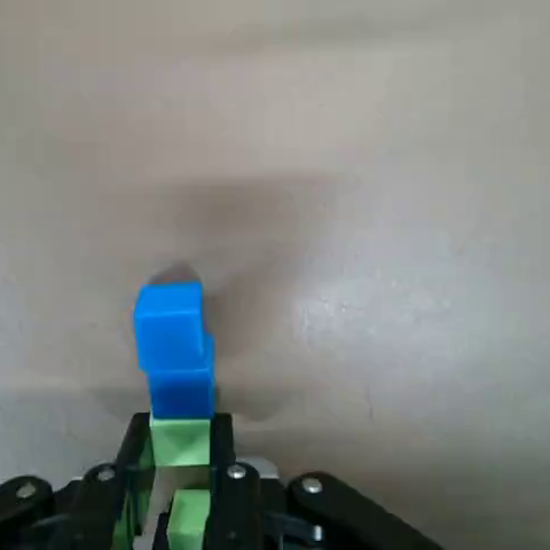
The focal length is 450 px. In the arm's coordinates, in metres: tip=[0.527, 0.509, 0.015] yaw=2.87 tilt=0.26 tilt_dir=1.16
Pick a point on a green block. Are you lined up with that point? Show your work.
Green block: at (180, 442)
Where the gripper would land: (185, 432)
Gap right in the picture ≈ 0.000 m
Gap up in the picture ≈ 0.010 m (measured parallel to the ground, though from here the point appears below the landing spot)
Picture right, in the arm's axes = (cos(yaw), sin(yaw)) = (cos(2.87), sin(2.87)) = (-0.963, 0.268)
Picture up, in the arm's axes = (-sin(yaw), cos(yaw)) = (-0.268, -0.963)
Move = gap right × picture right + gap up × picture up = 0.000 × (-0.963, 0.268) + 0.010 × (-0.268, -0.963) = (-0.003, -0.010) m
Target = tip + move = (0.527, 0.509) + (-0.003, -0.010) = (0.524, 0.499) m
Distance to move = √((-0.003)² + (-0.010)²) = 0.010 m
Lined up (within 0.02 m)? 0.010 < 0.02, so yes
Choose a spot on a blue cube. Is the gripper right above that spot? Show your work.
Blue cube: at (174, 342)
Where the gripper would land: (185, 432)
Gap right in the picture ≈ 0.001 m
Gap up in the picture ≈ 0.048 m
Picture right, in the arm's axes = (cos(yaw), sin(yaw)) = (cos(2.87), sin(2.87)) = (-0.963, 0.268)
Picture up, in the arm's axes = (-sin(yaw), cos(yaw)) = (-0.268, -0.963)
Move = gap right × picture right + gap up × picture up = 0.001 × (-0.963, 0.268) + 0.048 × (-0.268, -0.963) = (-0.014, -0.046) m
Target = tip + move = (0.527, 0.509) + (-0.014, -0.046) = (0.513, 0.463) m
Distance to move = √((-0.014)² + (-0.046)²) = 0.048 m
Lined up (within 0.02 m)? 0.048 ≥ 0.02, so no
